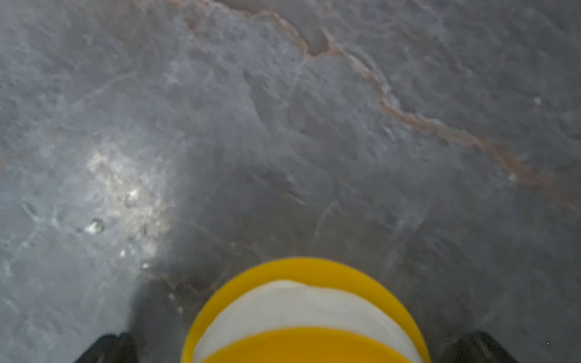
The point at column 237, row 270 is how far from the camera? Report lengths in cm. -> Approximately 10.2cm.
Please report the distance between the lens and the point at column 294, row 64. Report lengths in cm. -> Its depth is about 8.9cm.
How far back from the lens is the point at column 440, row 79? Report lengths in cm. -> Looks like 8.8cm.
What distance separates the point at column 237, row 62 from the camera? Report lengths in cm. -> Depth: 9.0cm.
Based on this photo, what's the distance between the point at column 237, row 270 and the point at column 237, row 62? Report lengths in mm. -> My estimate is 44mm.
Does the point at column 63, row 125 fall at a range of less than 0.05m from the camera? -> No
